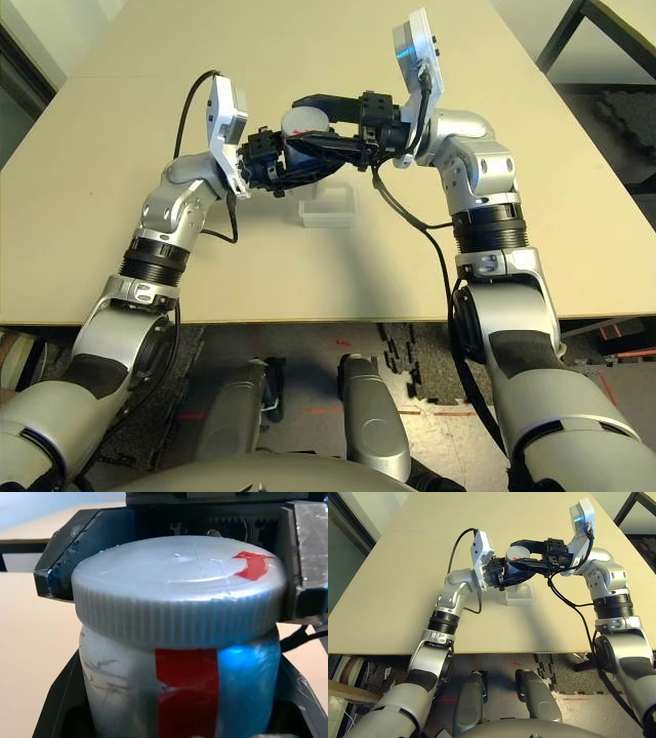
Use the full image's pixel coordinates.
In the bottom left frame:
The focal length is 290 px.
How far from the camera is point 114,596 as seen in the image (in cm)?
6.9

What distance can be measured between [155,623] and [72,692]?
4.2 centimetres

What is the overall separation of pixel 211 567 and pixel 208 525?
0.193 feet

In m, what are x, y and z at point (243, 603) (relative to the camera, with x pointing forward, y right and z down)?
(0.068, 0.018, -0.003)

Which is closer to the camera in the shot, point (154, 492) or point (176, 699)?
point (176, 699)

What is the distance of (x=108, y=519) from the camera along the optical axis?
11.7cm

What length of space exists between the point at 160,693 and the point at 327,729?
0.045 metres

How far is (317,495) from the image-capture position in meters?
0.131

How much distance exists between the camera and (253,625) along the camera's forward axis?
0.072 metres

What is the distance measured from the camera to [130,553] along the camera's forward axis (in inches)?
3.74

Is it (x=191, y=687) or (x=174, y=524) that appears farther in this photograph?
(x=174, y=524)

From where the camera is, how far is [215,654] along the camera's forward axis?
0.072 m

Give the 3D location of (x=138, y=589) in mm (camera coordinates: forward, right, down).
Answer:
(69, -6, -6)

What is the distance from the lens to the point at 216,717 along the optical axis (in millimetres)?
76

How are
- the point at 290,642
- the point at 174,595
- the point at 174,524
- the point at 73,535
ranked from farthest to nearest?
the point at 290,642 → the point at 174,524 → the point at 73,535 → the point at 174,595

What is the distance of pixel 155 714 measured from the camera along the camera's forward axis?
0.075 meters

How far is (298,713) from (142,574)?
59 millimetres
